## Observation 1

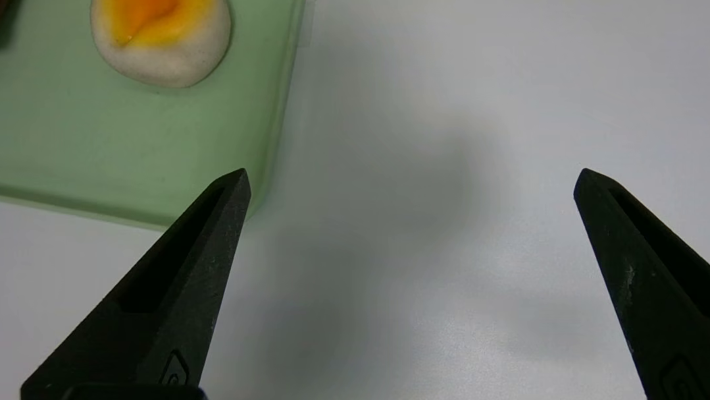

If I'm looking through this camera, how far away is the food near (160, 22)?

8.1 in

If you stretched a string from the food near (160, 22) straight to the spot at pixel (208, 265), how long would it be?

6.4 in

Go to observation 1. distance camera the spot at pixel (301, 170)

9.0 in

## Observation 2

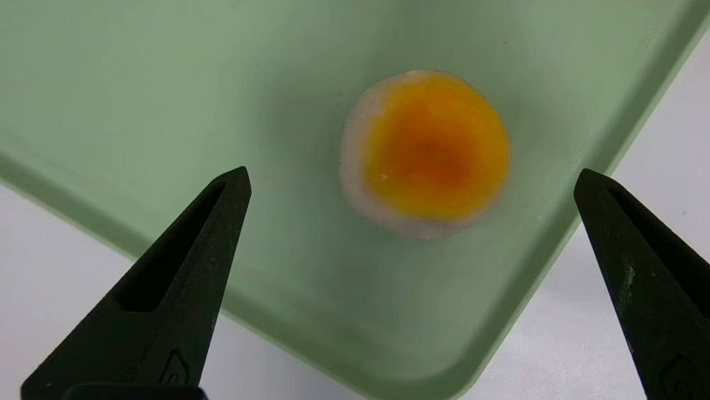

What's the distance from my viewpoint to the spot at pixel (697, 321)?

2.7 in

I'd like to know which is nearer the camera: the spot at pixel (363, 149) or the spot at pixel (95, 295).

the spot at pixel (363, 149)

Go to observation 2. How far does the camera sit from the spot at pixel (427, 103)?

6.0 in

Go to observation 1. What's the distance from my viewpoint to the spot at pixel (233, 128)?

9.1 in

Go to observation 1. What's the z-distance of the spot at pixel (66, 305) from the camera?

9.4 in

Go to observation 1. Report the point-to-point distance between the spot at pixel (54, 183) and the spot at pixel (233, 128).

4.2 in

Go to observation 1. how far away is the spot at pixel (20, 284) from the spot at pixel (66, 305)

1.2 in

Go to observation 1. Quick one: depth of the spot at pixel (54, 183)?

9.5 in

